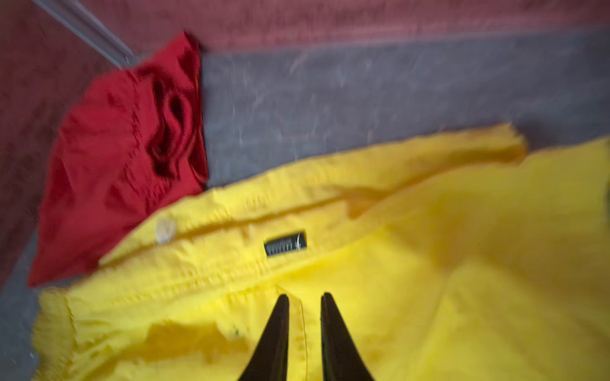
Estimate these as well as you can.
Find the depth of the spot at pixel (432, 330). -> 17.0 cm
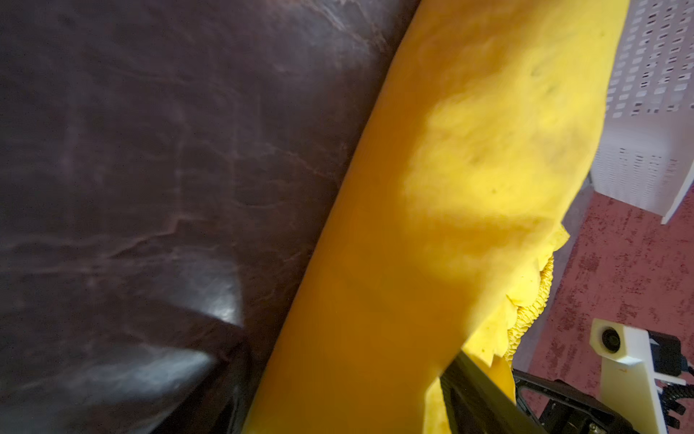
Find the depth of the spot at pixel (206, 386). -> 7.1 cm
